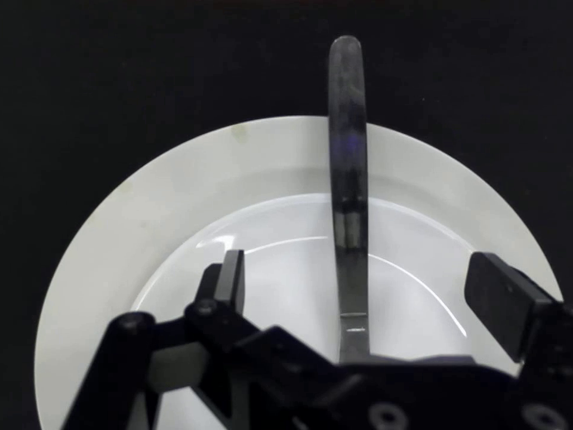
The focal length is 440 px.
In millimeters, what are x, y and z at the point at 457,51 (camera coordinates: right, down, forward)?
(75, -71, 192)

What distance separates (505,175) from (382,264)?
0.232 feet

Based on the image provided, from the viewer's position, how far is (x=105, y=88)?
0.196 m

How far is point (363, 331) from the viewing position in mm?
185

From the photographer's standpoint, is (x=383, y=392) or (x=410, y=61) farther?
(x=410, y=61)

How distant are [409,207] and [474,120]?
0.053m

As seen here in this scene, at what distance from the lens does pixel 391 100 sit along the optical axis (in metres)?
0.196

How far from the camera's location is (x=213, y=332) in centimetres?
10.5

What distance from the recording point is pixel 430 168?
17.9cm

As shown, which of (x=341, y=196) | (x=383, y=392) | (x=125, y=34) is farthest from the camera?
(x=125, y=34)

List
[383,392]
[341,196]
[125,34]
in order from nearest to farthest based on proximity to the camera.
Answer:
[383,392] → [341,196] → [125,34]

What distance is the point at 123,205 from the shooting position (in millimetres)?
184

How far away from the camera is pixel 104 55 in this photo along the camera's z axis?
19.3 cm

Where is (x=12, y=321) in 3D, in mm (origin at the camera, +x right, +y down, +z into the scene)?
(-136, 53, 216)

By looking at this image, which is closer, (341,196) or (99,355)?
(99,355)

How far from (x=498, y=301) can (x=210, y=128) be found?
13.6 cm

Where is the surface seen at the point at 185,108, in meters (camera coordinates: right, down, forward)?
(-0.046, -0.048, 0.197)

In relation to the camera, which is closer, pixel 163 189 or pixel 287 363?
pixel 287 363

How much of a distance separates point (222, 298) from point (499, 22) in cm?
16.7

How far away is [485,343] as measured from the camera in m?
0.196

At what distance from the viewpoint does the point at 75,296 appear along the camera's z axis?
192 millimetres

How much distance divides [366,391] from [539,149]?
16.9 centimetres

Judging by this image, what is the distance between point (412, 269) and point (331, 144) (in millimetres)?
69
